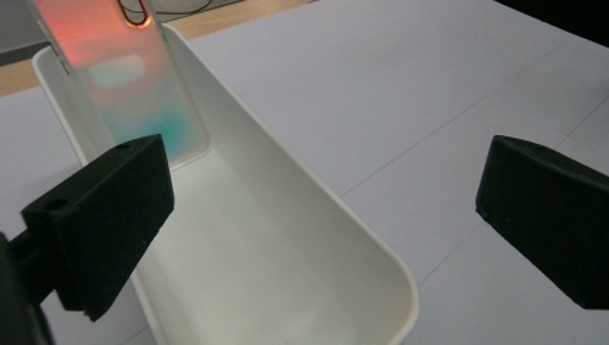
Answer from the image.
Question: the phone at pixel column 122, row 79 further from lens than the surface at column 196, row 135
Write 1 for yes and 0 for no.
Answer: 0

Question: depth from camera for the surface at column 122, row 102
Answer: Approximately 9.9 inches.

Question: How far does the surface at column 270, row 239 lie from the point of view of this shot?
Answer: It's 9.5 inches away.

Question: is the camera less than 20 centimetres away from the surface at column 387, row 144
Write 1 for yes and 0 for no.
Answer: 0

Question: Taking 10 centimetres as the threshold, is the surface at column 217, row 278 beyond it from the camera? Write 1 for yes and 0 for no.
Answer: 1

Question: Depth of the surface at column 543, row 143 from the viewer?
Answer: That's 13.0 inches.

